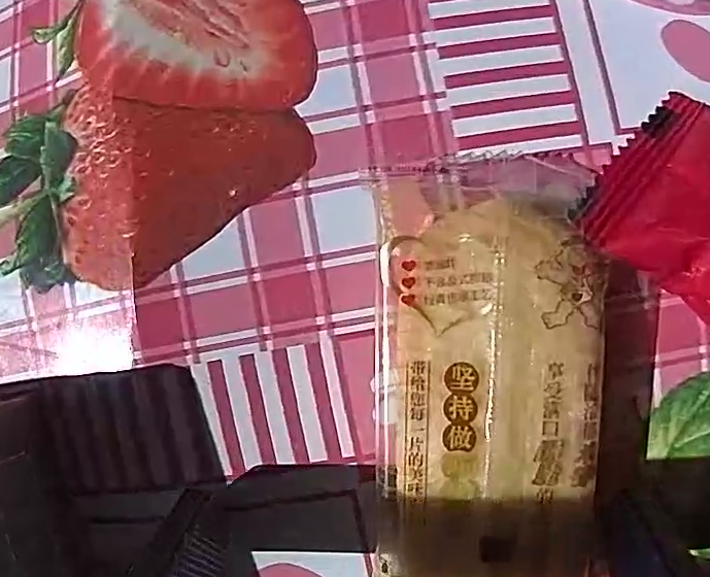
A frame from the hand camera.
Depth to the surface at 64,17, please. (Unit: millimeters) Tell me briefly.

Depth: 128 mm.

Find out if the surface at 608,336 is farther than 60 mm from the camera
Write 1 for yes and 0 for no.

1

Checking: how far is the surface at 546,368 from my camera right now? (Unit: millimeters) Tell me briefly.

Approximately 102 mm.

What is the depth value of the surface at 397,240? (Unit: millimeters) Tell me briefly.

Somewhere near 109 mm.

